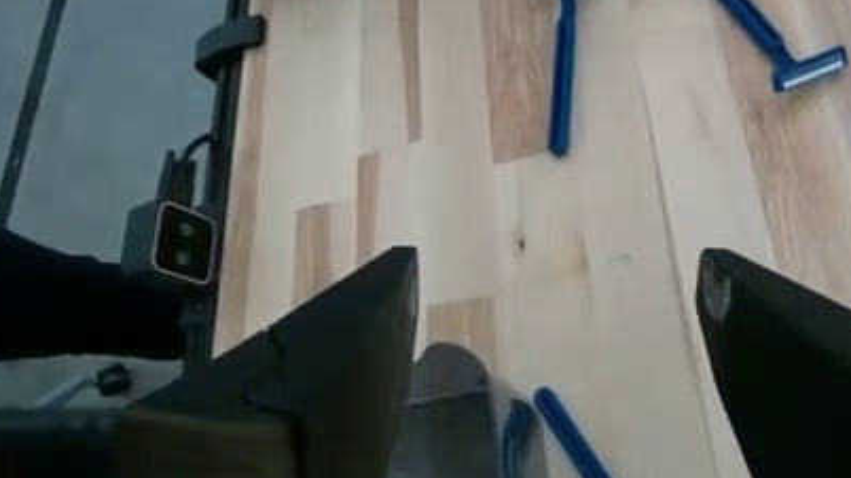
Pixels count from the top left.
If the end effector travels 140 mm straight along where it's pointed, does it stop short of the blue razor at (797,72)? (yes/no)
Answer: yes
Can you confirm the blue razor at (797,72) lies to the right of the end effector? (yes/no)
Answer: yes
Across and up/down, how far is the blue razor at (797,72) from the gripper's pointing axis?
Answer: right by 136 mm, then down by 23 mm
